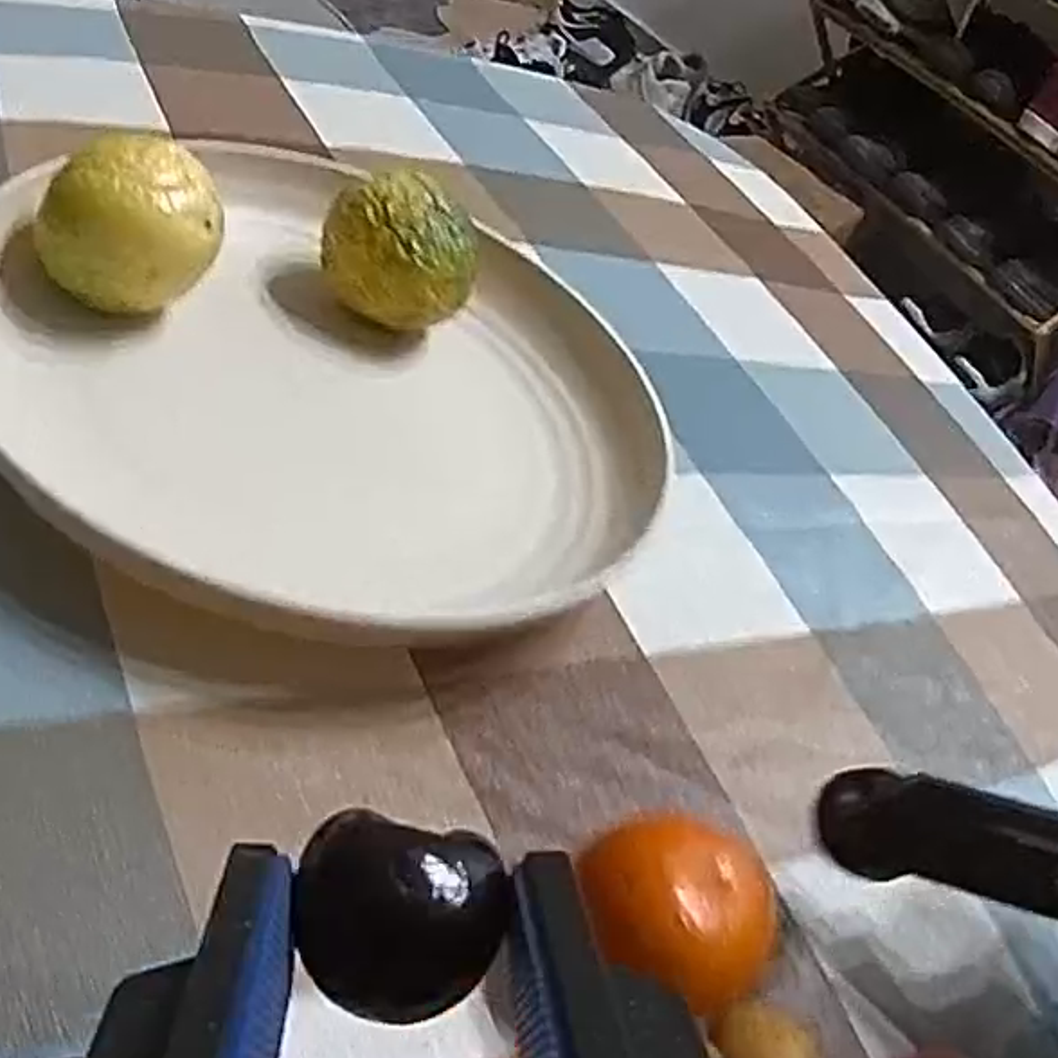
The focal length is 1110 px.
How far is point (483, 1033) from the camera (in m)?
0.22
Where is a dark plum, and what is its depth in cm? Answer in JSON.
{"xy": [398, 945], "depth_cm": 12.0}
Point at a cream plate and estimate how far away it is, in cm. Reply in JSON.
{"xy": [394, 528], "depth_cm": 30.9}
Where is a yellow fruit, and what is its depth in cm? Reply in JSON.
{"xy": [128, 222], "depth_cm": 29.4}
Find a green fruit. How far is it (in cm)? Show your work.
Position in the image: (398, 252)
Edge pixels: (319, 253), (477, 253)
Size in pixels = 477 - 319 = 158 px
True size ~ 5.2 cm
Depth = focal length * true size / size in pixels = 1110 * 5.2 / 158 = 36.5 cm
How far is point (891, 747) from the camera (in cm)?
32.4
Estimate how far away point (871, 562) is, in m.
0.39
